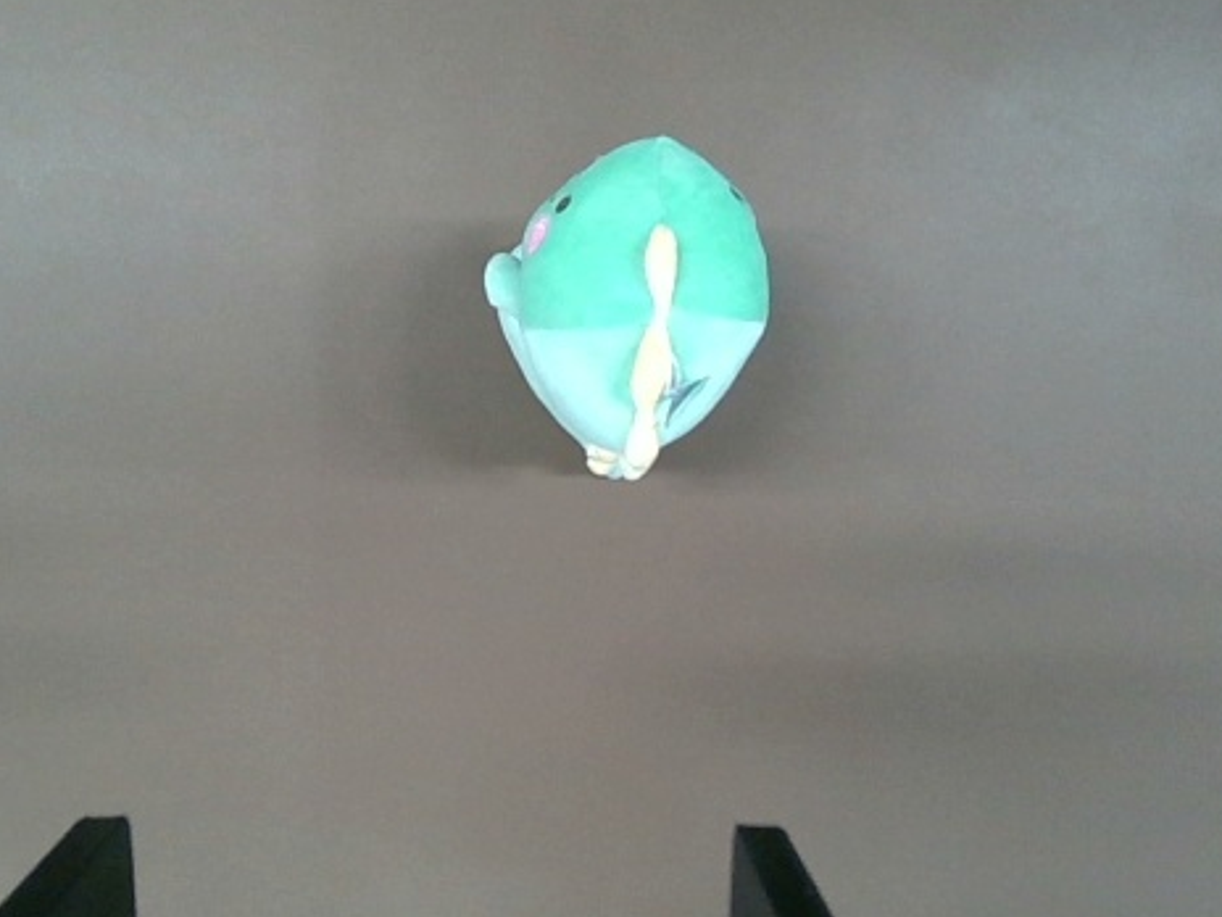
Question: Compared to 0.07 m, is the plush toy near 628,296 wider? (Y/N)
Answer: Y

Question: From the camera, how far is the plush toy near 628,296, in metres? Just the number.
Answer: 0.386

